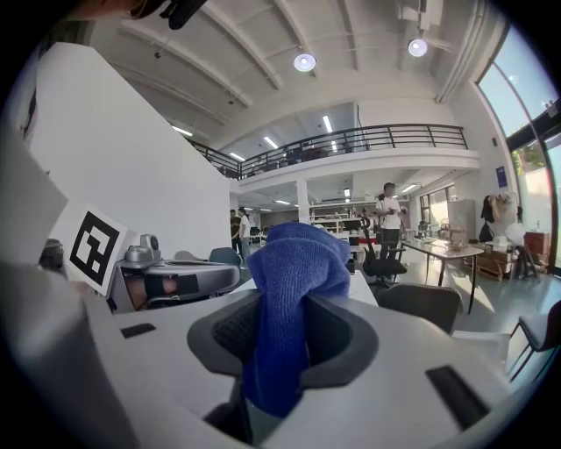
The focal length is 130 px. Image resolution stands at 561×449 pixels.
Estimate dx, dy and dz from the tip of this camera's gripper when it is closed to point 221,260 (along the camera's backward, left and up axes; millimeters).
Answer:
(-1463, 790, -410)

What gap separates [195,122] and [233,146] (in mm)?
2252

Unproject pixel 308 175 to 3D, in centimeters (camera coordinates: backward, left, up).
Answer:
(-347.6, -69.7, 134.6)

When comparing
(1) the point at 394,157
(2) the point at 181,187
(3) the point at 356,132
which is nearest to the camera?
(2) the point at 181,187

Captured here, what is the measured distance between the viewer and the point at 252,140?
5884 mm

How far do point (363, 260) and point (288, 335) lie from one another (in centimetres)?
371.8

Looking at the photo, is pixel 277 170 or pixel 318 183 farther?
pixel 318 183

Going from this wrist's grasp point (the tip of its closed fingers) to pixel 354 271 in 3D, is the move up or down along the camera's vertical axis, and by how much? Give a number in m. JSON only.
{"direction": "down", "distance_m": 0.199}

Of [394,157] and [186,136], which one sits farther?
[186,136]

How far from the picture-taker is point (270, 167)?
4444 millimetres

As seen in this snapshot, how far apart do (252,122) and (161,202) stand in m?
4.943

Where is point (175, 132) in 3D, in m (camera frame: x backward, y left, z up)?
(-1.440, 1.651, 1.408)

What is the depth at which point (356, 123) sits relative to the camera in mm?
4057

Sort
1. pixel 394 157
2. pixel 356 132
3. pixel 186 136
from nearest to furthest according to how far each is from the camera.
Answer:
1. pixel 394 157
2. pixel 356 132
3. pixel 186 136

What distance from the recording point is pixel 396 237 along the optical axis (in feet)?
6.732

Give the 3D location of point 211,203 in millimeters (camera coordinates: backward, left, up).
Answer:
(-2137, 1262, 381)

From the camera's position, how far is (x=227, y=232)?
96.06 inches

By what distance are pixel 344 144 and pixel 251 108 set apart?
416.2 centimetres

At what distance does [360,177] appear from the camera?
3391mm

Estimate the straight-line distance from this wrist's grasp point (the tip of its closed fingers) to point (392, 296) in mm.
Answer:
672

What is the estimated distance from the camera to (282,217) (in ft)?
23.240

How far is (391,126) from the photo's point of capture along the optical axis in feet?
8.140

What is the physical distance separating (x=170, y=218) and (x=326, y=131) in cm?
683.2

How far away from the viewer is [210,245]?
2.076 meters

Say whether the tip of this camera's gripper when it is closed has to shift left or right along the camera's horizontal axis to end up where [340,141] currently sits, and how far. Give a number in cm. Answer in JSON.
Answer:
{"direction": "right", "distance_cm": 176.6}

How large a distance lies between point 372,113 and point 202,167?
184.77 inches

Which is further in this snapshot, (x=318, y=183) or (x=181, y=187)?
(x=318, y=183)
